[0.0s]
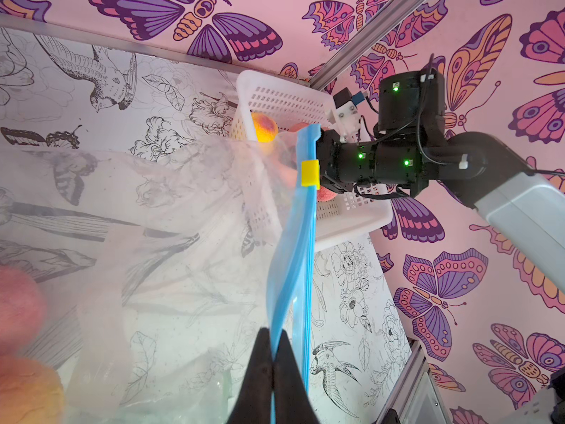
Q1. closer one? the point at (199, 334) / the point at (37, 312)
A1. the point at (37, 312)

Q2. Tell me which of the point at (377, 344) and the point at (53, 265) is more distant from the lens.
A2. the point at (377, 344)

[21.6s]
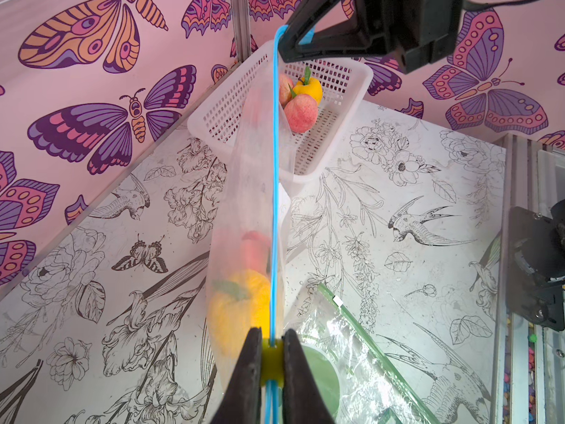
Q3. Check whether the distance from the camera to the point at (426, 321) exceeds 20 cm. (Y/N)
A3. Y

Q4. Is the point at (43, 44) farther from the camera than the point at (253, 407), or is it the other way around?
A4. the point at (43, 44)

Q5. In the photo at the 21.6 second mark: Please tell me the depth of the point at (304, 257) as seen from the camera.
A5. approx. 42 cm

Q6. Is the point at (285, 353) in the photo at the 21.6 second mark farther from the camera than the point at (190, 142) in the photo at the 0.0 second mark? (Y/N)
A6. N

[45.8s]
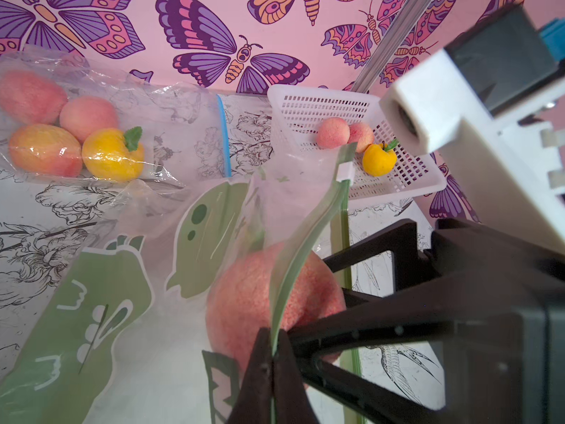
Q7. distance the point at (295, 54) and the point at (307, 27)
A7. approx. 6 cm

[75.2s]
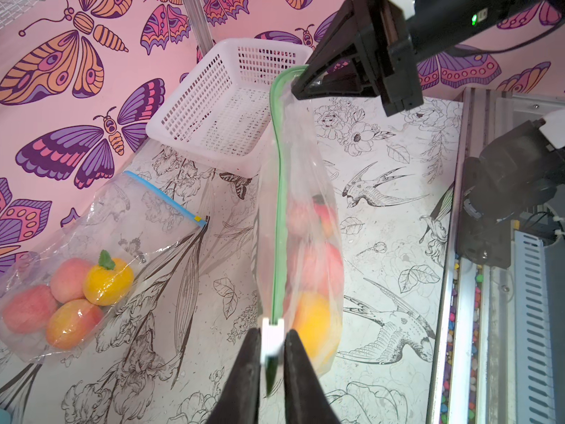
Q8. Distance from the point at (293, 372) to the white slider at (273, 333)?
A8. approx. 2 cm

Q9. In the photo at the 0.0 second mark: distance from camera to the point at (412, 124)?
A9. approx. 28 cm

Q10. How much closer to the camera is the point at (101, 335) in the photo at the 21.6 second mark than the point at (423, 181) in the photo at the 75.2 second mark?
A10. 13 cm

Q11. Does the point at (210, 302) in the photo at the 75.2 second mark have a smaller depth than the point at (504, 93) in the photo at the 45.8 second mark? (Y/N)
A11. N

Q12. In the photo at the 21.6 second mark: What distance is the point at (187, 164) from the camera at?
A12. approx. 51 cm

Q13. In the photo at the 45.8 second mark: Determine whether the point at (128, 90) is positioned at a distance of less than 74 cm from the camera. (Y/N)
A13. Y

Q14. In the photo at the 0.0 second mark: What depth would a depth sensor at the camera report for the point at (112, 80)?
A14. approx. 31 cm

